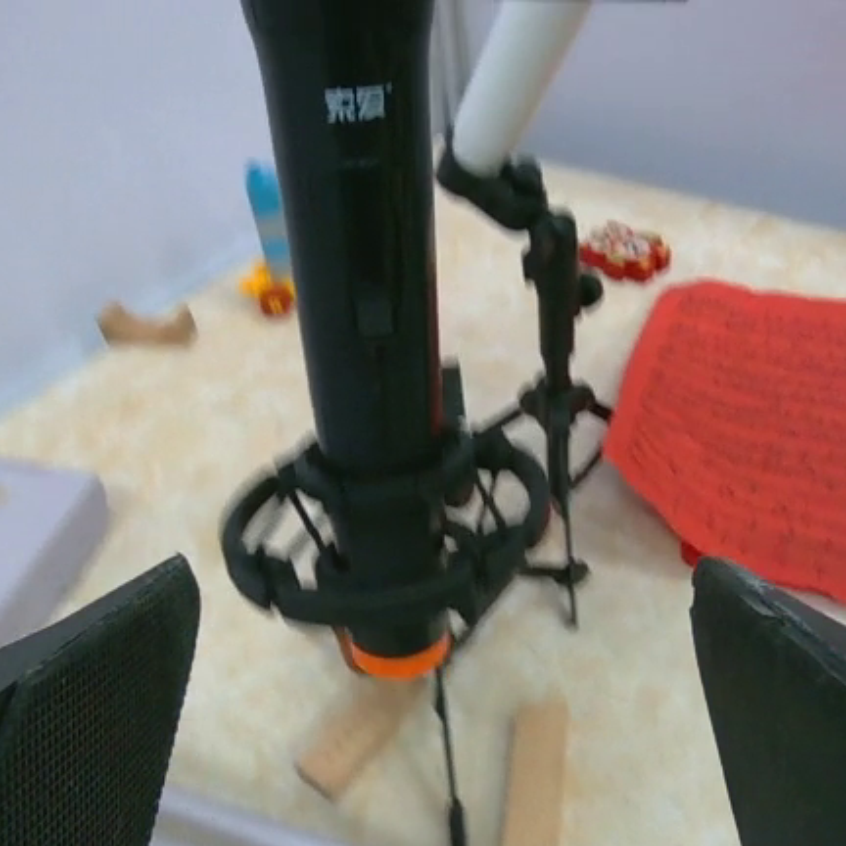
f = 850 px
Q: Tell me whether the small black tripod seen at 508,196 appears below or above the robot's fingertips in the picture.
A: above
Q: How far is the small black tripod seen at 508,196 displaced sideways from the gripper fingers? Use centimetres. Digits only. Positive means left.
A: -2.9
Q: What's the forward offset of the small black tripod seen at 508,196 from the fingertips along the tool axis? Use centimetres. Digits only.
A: 26.9
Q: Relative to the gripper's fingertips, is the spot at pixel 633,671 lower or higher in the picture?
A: lower
